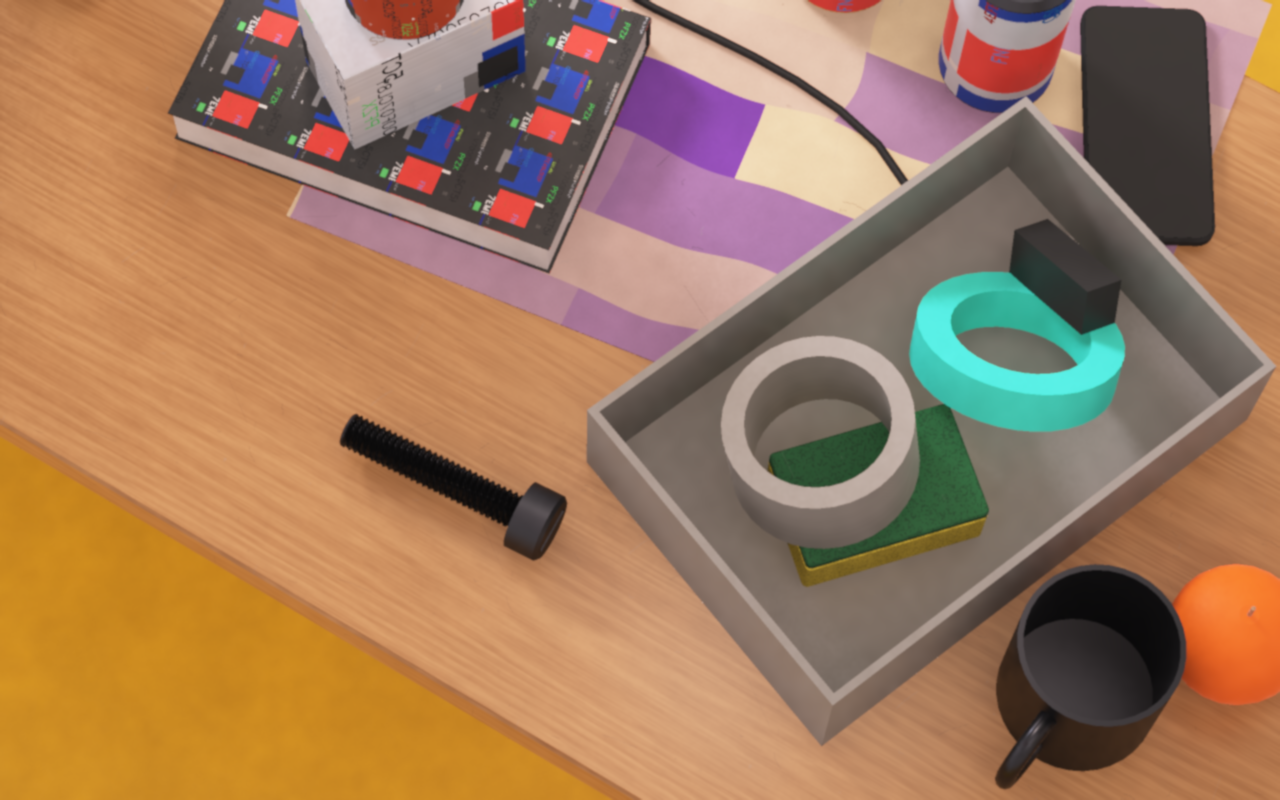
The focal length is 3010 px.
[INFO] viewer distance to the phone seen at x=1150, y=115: 170 cm
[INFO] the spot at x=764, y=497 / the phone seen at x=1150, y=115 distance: 35 cm
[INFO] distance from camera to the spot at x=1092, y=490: 162 cm
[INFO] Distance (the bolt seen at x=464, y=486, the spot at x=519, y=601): 7 cm
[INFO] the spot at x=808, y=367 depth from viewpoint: 157 cm
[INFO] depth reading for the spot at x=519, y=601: 159 cm
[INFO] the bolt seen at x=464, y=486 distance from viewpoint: 159 cm
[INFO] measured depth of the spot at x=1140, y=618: 155 cm
